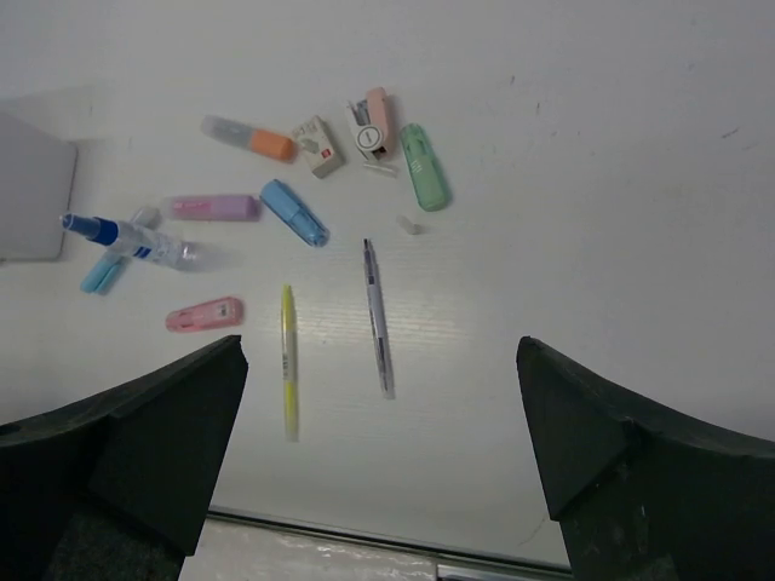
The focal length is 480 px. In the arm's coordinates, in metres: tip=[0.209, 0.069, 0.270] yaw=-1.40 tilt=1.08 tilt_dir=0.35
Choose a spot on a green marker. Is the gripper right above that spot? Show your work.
Green marker: at (431, 190)
Going straight down, the gripper lands at: (492, 365)
Error right in the picture ~ -0.046 m
Error up in the picture ~ 0.150 m
Picture right, in the arm's axes = (cos(yaw), sin(yaw)) = (cos(-1.40), sin(-1.40)) = (0.170, -0.985)
Picture up, in the arm's axes = (-sin(yaw), cos(yaw)) = (0.985, 0.170)
Move = error right * picture right + error up * picture up = -0.046 * (0.170, -0.985) + 0.150 * (0.985, 0.170) = (0.140, 0.071) m
Goal = tip + move = (0.209, 0.069) + (0.140, 0.071) = (0.349, 0.140) m
Distance to move = sqrt(0.140**2 + 0.071**2) = 0.157 m
Lined up (within 0.02 m)? 0.157 >= 0.02, so no
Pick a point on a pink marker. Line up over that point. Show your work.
Pink marker: at (219, 314)
Going straight down, the gripper lands at: (492, 365)
Error right in the picture ~ -0.260 m
Error up in the picture ~ 0.049 m
Picture right, in the arm's axes = (cos(yaw), sin(yaw)) = (cos(-1.40), sin(-1.40)) = (0.170, -0.985)
Picture up, in the arm's axes = (-sin(yaw), cos(yaw)) = (0.985, 0.170)
Move = error right * picture right + error up * picture up = -0.260 * (0.170, -0.985) + 0.049 * (0.985, 0.170) = (0.004, 0.264) m
Goal = tip + move = (0.209, 0.069) + (0.004, 0.264) = (0.213, 0.333) m
Distance to move = sqrt(0.004**2 + 0.264**2) = 0.264 m
Lined up to begin with (within 0.02 m)? 0.264 >= 0.02, so no
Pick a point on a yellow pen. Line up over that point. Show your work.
Yellow pen: at (288, 311)
Going straight down, the gripper lands at: (492, 365)
Error right in the picture ~ -0.189 m
Error up in the picture ~ 0.050 m
Picture right, in the arm's axes = (cos(yaw), sin(yaw)) = (cos(-1.40), sin(-1.40)) = (0.170, -0.985)
Picture up, in the arm's axes = (-sin(yaw), cos(yaw)) = (0.985, 0.170)
Move = error right * picture right + error up * picture up = -0.189 * (0.170, -0.985) + 0.050 * (0.985, 0.170) = (0.017, 0.195) m
Goal = tip + move = (0.209, 0.069) + (0.017, 0.195) = (0.226, 0.264) m
Distance to move = sqrt(0.017**2 + 0.195**2) = 0.196 m
Lined up to begin with (within 0.02 m)? 0.196 >= 0.02, so no
